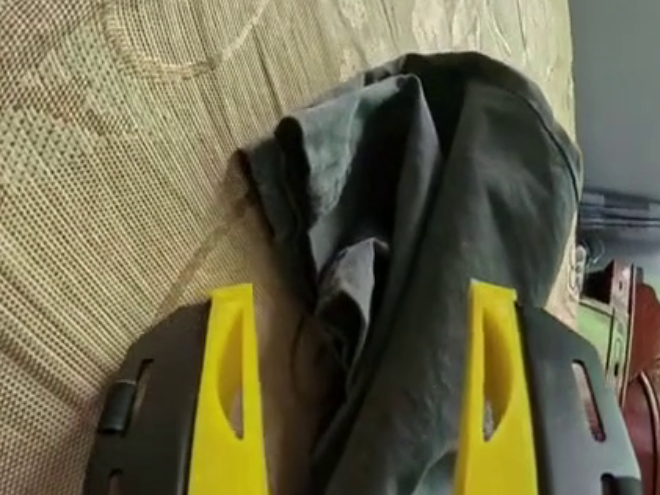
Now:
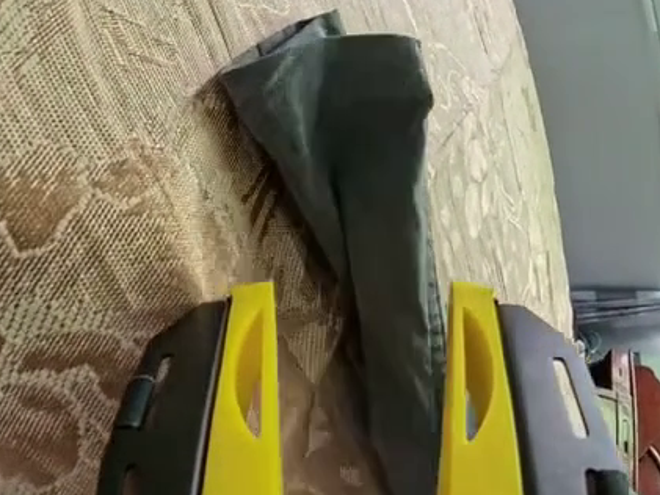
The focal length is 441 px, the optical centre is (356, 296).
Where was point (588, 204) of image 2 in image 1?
[611, 101]
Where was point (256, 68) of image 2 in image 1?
moved
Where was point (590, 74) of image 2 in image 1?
out of view
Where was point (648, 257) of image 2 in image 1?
out of view
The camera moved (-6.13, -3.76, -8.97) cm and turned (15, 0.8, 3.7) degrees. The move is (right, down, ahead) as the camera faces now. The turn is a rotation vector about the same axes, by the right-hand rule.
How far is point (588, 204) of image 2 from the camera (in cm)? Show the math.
In image 1: (611, 101)
Lens distortion: too large to triangulate
Estimated depth ≈ 239.7 cm
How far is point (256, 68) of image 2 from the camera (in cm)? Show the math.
In image 1: it moved, so can't triangulate
Estimated depth ≈ 18.1 cm
